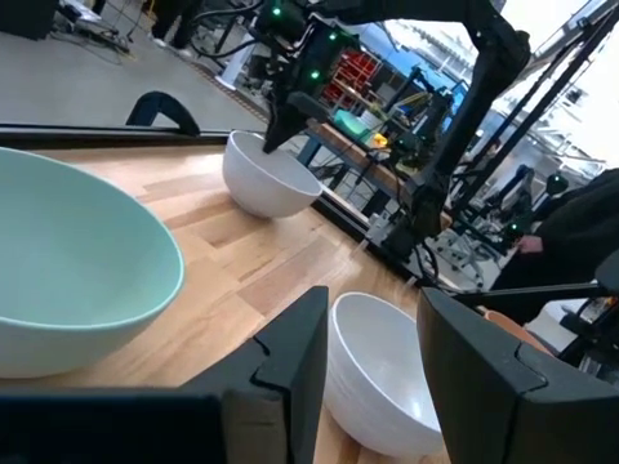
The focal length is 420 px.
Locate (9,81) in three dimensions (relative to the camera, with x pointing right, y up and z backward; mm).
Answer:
(-1670, 841, -2459)

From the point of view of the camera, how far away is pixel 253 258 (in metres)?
0.49

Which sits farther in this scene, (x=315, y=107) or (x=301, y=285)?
(x=315, y=107)

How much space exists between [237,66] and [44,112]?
137.55 inches

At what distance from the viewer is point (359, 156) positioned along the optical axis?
178.2 cm

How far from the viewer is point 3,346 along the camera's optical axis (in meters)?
0.18

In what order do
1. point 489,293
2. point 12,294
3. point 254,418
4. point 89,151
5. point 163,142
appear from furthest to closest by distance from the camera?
1. point 489,293
2. point 163,142
3. point 89,151
4. point 12,294
5. point 254,418

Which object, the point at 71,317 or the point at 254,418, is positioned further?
the point at 71,317

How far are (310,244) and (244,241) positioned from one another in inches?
5.49

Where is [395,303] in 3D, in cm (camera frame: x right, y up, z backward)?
(13.1, -10.9, -62.7)

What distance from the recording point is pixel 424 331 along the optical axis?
0.315 ft

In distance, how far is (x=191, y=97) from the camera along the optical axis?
14.114ft

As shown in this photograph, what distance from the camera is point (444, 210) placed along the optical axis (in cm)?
76.4

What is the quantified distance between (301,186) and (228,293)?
1.011ft

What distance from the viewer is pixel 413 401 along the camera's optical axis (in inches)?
15.91

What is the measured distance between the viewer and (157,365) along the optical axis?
0.29 meters

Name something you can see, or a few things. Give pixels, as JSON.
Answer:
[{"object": "person", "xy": [604, 212]}]

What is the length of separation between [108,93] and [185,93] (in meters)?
1.18
